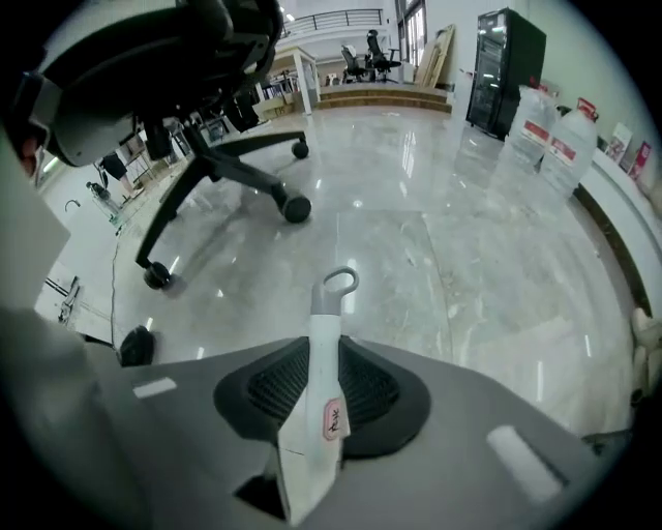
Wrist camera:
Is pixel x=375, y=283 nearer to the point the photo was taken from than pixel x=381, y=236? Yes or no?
Yes.
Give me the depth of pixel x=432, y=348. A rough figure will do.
Approx. 17 cm.
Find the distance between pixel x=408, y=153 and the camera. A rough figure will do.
Approx. 46 cm.
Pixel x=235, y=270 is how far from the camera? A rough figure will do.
Approx. 28 cm.
